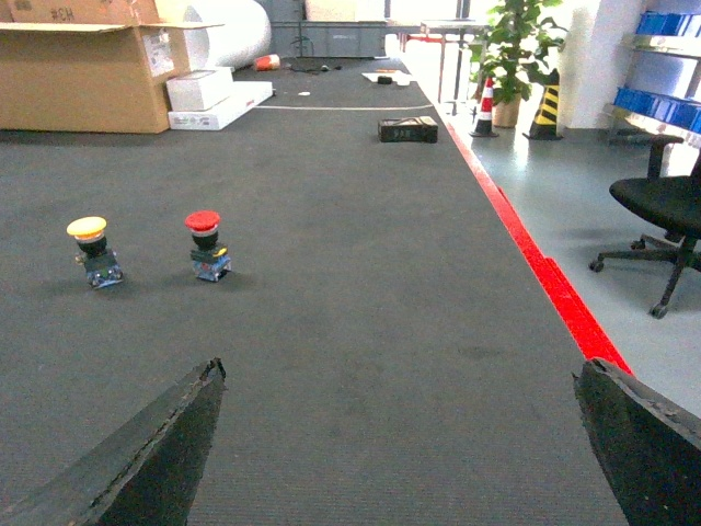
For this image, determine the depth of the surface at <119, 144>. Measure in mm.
Roughly 1059 mm.
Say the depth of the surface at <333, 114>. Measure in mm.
Roughly 1353 mm.
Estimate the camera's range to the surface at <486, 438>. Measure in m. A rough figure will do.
Roughly 0.34 m.
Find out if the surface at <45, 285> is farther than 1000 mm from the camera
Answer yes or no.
No.
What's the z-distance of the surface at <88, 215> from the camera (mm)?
Roughly 706 mm.
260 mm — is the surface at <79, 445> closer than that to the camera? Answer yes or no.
No.
